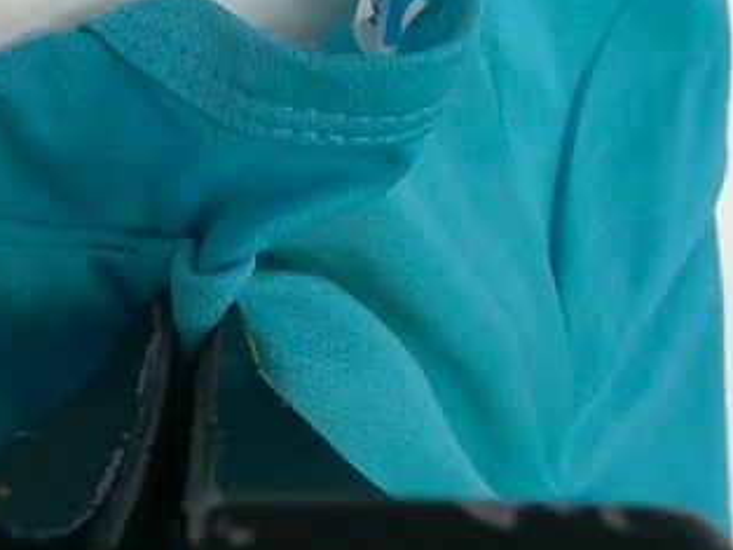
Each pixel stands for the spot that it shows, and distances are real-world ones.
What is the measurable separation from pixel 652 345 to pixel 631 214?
4.1 centimetres

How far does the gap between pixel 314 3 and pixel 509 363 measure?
85 millimetres

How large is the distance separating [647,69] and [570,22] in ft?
0.092

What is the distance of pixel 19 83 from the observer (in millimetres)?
130

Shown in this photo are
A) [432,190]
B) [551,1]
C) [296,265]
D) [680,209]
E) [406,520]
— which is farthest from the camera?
[680,209]

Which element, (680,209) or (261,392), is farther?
(680,209)

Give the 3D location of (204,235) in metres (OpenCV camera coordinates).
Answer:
(-0.027, -0.007, 0.151)

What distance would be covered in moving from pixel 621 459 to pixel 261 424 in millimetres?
185

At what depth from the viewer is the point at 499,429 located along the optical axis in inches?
7.97

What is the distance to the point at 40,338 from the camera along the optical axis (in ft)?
0.442

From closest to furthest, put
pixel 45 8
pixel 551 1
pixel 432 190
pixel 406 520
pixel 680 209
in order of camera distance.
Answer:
pixel 406 520 → pixel 45 8 → pixel 432 190 → pixel 551 1 → pixel 680 209

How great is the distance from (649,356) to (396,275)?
4.46 inches

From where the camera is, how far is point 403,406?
6.53 inches

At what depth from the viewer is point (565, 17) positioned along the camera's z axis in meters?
0.217

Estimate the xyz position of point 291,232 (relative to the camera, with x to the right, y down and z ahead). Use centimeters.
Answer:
(-1.3, -0.7, 15.6)

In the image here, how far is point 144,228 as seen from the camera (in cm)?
14.6

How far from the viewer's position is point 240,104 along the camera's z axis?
14.6cm

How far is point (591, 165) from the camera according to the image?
22.9cm

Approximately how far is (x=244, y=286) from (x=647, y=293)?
5.39 inches

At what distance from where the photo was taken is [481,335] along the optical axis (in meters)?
0.192

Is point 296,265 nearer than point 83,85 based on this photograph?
No

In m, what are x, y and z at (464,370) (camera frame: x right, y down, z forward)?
(0.019, 0.019, 0.191)

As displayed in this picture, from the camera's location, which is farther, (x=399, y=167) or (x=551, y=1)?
(x=551, y=1)
